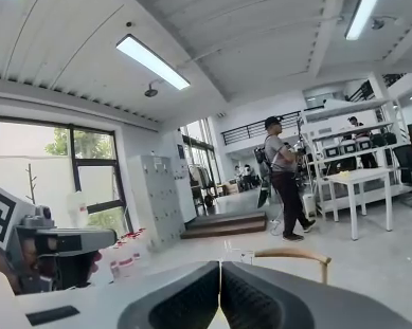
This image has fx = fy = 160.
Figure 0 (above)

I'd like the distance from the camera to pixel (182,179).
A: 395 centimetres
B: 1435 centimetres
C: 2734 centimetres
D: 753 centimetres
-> A
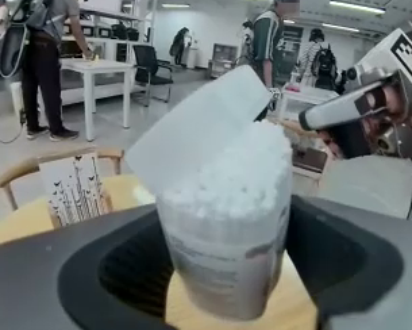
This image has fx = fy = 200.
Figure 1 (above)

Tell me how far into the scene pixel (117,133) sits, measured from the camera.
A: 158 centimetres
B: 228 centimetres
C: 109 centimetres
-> B
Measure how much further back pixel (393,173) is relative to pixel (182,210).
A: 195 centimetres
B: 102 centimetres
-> A
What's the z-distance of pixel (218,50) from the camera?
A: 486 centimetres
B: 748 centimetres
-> A
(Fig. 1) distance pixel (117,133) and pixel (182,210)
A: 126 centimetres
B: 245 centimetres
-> B
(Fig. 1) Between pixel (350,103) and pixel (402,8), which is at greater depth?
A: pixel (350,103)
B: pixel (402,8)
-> B
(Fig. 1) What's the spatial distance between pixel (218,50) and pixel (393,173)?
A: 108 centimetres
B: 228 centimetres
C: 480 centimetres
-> C
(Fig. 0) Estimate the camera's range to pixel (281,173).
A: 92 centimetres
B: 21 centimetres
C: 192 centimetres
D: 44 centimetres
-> C
